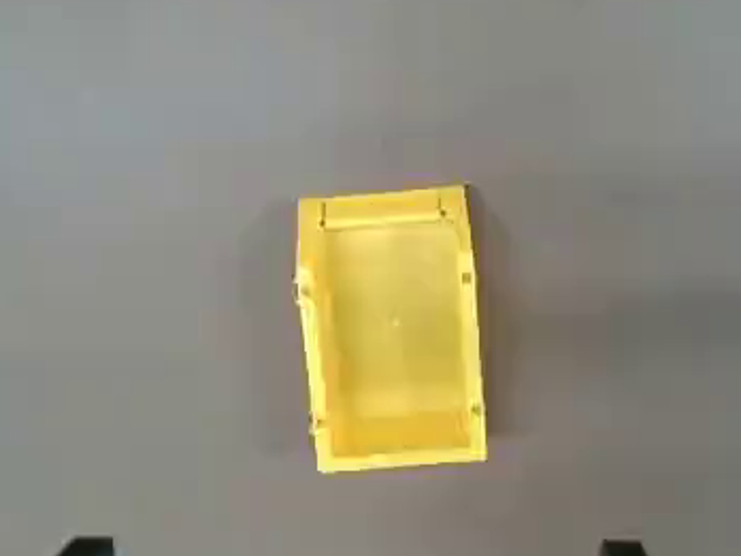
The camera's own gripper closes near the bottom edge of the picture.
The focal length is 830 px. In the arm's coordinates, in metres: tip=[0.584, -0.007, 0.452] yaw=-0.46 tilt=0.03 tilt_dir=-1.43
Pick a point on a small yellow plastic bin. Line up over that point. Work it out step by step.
Small yellow plastic bin: at (386, 258)
Going straight down, the gripper lands at: (394, 262)
Offset right in the picture ≈ -0.006 m
Offset up in the picture ≈ 0.004 m
Picture right, in the arm's axes = (cos(yaw), sin(yaw)) = (cos(-0.46), sin(-0.46)) = (0.896, -0.444)
Picture up, in the arm's axes = (-sin(yaw), cos(yaw)) = (0.444, 0.896)
Move = offset right · picture right + offset up · picture up = -0.006 · (0.896, -0.444) + 0.004 · (0.444, 0.896) = (-0.004, 0.006) m
Goal = tip + move = (0.584, -0.007) + (-0.004, 0.006) = (0.580, -0.001) m
Length of the move = √((-0.004)² + 0.006²) = 0.007 m
Lined up already (within 0.02 m)? 0.007 < 0.02, so yes
